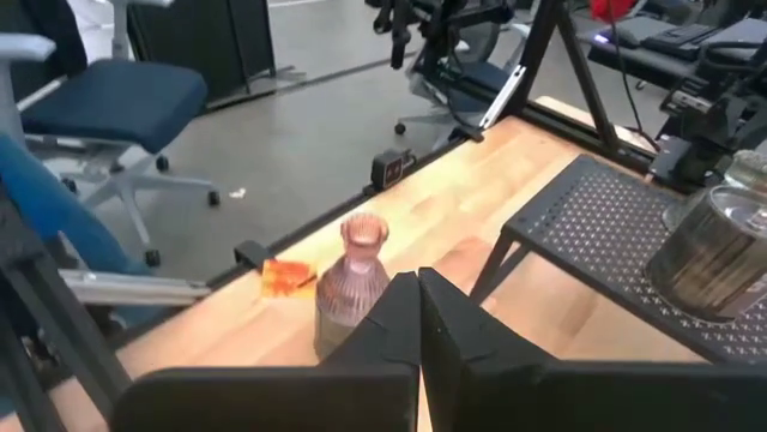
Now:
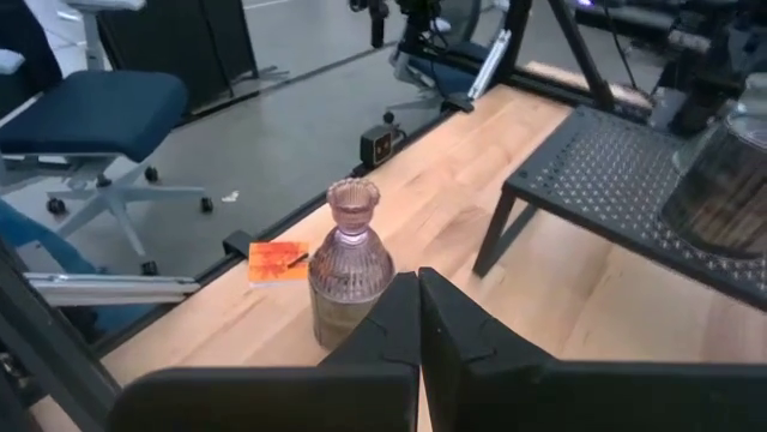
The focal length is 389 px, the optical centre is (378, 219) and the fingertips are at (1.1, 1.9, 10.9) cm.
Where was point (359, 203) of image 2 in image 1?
[370, 239]
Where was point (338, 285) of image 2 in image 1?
[343, 306]
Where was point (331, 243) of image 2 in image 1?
[340, 269]
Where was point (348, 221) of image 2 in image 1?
[358, 253]
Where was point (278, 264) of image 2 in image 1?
[289, 283]
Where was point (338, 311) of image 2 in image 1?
[340, 331]
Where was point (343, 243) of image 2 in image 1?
[351, 271]
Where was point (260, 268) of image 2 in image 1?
[272, 284]
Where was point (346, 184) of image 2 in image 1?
[359, 218]
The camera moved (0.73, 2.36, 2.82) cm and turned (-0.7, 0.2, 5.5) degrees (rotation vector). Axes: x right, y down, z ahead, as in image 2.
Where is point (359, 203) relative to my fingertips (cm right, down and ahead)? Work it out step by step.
Match in image 1: (370, 239)
Lens distortion: small
Corrected for the turn = (370, 239) rotated by (0.7, -0.2, -5.5) degrees = (370, 235)
Disparity in y = 235 - 203 = 32 px
Pixels from centre = 235 - 219 = 16 px
Depth = (focal length · move down - pixels from centre · move ahead) / disparity = (389 · 2.36 - 16 · 2.82) / 32 = (918.04 - 45.12) / 32 = 872.92 / 32 = 27.3 cm
Right of the camera = (x - centre x) · depth / focal length = (359 - 378) · 27.3 / 389 = -1.3 cm
Down from the camera = (y - centre y) · depth / focal length = (203 - 219) · 27.3 / 389 = -1.1 cm
From the fingertips = (right, down, depth) - fingertips = (-1.3, -1.1, 27.3) - (1.1, 1.9, 10.9) = (-2.4, -3.0, 16.4) cm
Between the fingers? no
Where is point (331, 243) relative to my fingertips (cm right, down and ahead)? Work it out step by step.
Match in image 1: (340, 269)
Lens distortion: small
Corrected for the turn = (340, 269) rotated by (0.7, -0.2, -5.5) degrees = (343, 268)
Disparity in y = 268 - 243 = 25 px
Pixels from centre = 268 - 219 = 49 px
Depth = (focal length · move down - pixels from centre · move ahead) / disparity = (389 · 2.36 - 49 · 2.82) / 25 = (918.04 - 138.18) / 25 = 779.86 / 25 = 31.2 cm
Right of the camera = (x - centre x) · depth / focal length = (331 - 378) · 31.2 / 389 = -3.8 cm
Down from the camera = (y - centre y) · depth / focal length = (243 - 219) · 31.2 / 389 = 1.9 cm
From the fingertips = (right, down, depth) - fingertips = (-3.8, 1.9, 31.2) - (1.1, 1.9, 10.9) = (-4.9, 0.0, 20.3) cm
Between the fingers? no
